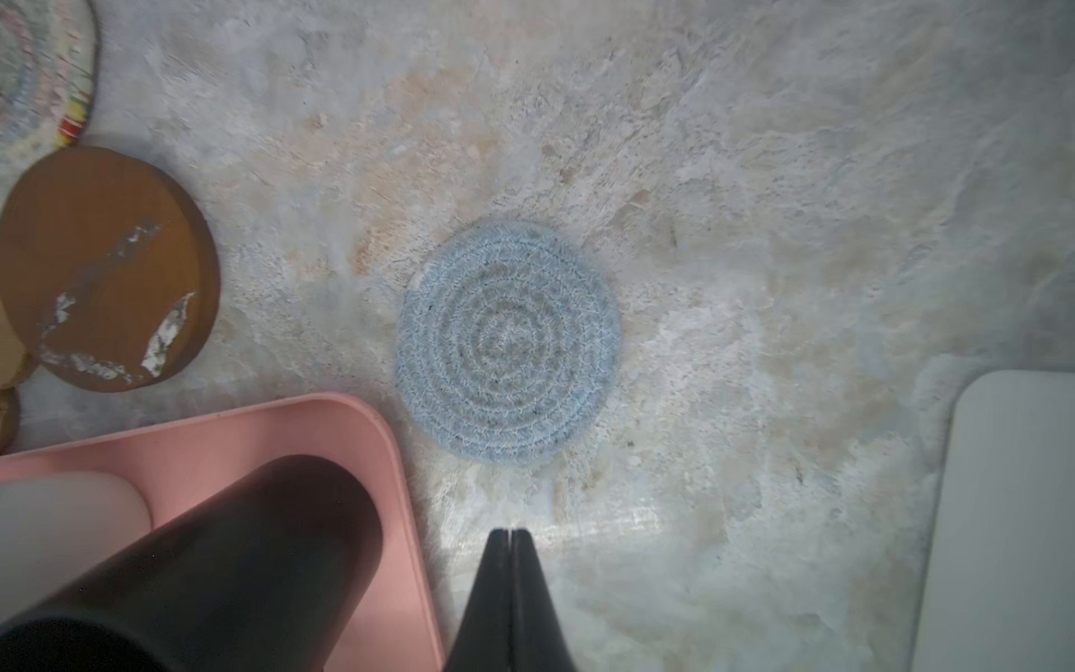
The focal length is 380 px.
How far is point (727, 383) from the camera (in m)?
0.179
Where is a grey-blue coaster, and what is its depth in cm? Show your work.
Pixel: (509, 320)
Opposite edges: (504, 462), (513, 222)
Size in pixels = √((513 - 504)² + (462 - 222)²) = 240 px
Actual size ≈ 11.0 cm
Depth = focal length × actual size / size in pixels = 380 × 11.0 / 240 = 17.4 cm
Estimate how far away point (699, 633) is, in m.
0.190
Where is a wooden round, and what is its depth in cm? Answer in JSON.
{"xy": [110, 274], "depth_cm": 19.1}
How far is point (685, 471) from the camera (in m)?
0.184
